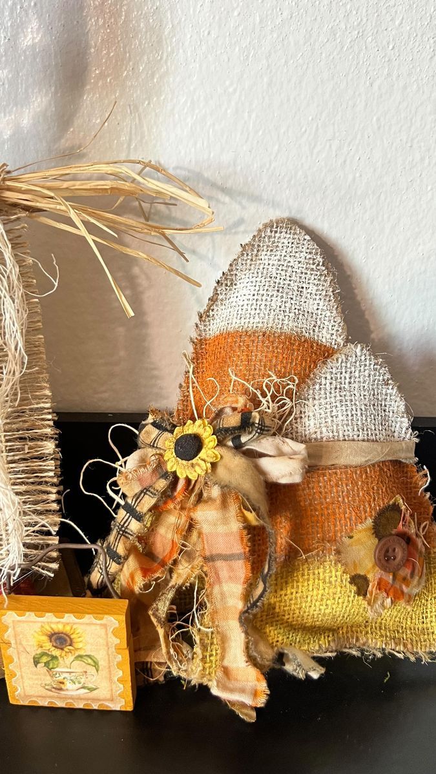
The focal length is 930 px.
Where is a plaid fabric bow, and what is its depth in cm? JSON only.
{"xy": [213, 521], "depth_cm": 42.8}
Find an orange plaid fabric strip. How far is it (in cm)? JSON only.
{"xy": [228, 593], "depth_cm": 43.0}
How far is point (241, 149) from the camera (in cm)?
45.4
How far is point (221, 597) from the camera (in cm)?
43.1
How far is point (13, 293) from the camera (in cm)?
41.5
